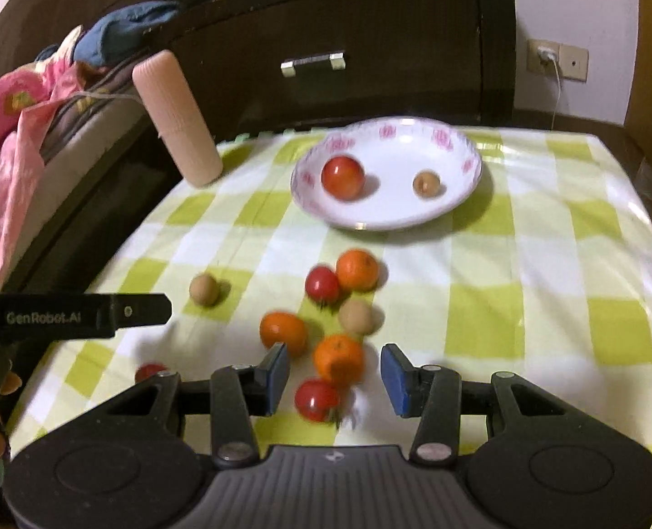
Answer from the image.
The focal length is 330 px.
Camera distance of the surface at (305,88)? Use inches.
17.9 in
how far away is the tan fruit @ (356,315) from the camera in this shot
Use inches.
8.9 in
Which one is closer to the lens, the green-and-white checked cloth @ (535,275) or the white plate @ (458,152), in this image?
the green-and-white checked cloth
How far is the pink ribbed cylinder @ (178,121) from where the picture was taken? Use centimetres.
35.9 cm
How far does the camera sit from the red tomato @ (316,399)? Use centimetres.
19.1 cm
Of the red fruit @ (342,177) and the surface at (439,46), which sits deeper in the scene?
the surface at (439,46)
